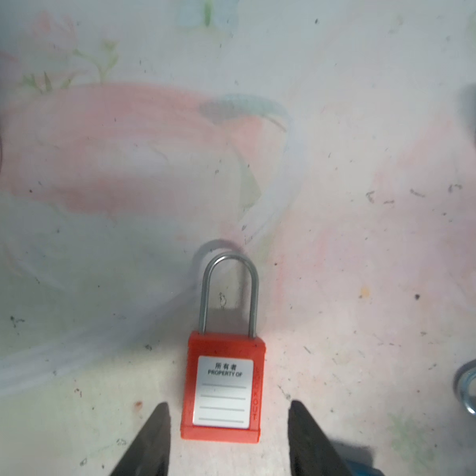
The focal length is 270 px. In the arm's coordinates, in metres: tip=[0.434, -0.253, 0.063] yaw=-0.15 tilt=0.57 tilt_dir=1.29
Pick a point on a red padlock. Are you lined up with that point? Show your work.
Red padlock: pixel (222, 392)
Where the gripper would land: (218, 380)
Error right in the picture ≈ 0.002 m
Error up in the picture ≈ -0.006 m
Picture right, in the arm's axes = (cos(yaw), sin(yaw)) = (cos(-0.15), sin(-0.15)) = (0.989, -0.149)
Picture up, in the arm's axes = (-sin(yaw), cos(yaw)) = (0.149, 0.989)
Move = error right · picture right + error up · picture up = 0.002 · (0.989, -0.149) + (-0.006) · (0.149, 0.989) = (0.001, -0.006) m
Target = tip + move = (0.434, -0.253) + (0.001, -0.006) = (0.435, -0.259) m
Distance to move = √(0.001² + (-0.006)²) = 0.006 m
Lined up (within 0.02 m)? 0.006 < 0.02, so yes
